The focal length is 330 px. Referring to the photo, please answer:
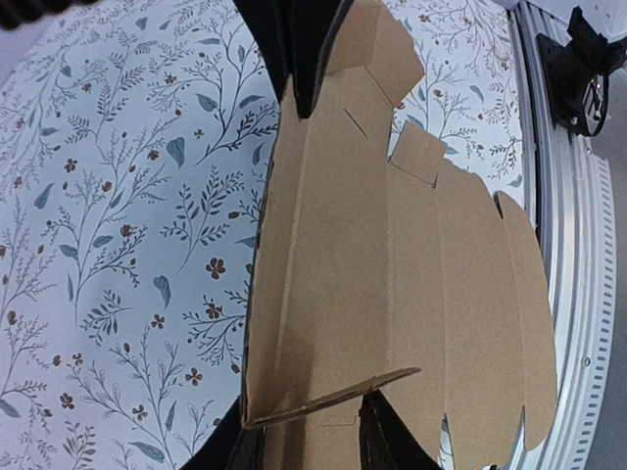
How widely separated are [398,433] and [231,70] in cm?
36.0

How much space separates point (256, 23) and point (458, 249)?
0.24 metres

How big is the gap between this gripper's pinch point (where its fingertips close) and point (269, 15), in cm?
12.0

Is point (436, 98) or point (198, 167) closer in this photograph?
point (198, 167)

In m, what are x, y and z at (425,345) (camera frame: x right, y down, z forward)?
(0.083, 0.084, 0.223)

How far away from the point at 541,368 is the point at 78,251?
457 mm

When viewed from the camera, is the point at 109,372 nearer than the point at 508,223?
Yes

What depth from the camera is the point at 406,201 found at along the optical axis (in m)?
0.27

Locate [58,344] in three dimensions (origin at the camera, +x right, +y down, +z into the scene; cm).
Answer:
(-23.4, 10.7, 23.6)

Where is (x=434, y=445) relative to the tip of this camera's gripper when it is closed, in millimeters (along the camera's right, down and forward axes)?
(97, 117, 120)

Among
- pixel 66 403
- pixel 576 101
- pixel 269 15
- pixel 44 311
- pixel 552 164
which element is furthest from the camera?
pixel 576 101

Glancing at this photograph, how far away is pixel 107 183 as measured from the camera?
283 mm

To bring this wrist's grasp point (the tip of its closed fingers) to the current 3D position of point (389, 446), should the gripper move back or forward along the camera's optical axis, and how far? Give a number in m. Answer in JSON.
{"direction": "back", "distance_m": 0.032}

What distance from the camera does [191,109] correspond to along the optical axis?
1.022 ft

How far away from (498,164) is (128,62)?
0.44m

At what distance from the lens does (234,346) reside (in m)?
0.25

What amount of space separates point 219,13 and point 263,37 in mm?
352

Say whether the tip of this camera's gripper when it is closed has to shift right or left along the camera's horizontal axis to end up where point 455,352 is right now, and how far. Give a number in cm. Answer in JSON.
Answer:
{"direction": "right", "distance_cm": 11.2}

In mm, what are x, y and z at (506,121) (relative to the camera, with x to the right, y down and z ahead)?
(235, -130, 341)

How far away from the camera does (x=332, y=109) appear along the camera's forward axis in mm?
186

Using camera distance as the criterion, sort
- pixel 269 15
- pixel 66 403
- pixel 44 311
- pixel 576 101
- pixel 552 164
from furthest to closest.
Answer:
pixel 576 101 → pixel 552 164 → pixel 44 311 → pixel 66 403 → pixel 269 15

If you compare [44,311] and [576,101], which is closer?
[44,311]

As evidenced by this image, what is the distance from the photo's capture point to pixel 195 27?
34.7 centimetres

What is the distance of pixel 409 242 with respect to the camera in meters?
0.25

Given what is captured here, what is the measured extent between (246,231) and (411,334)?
15.7 cm

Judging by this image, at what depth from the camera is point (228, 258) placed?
27.3 centimetres

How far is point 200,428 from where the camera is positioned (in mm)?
231
